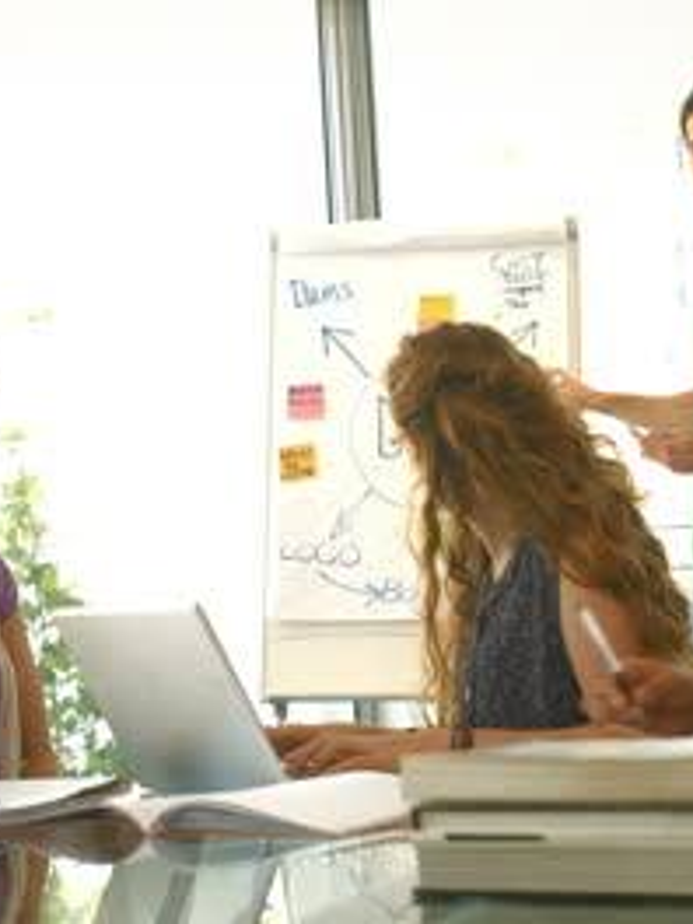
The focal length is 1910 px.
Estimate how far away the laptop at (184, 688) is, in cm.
199.3
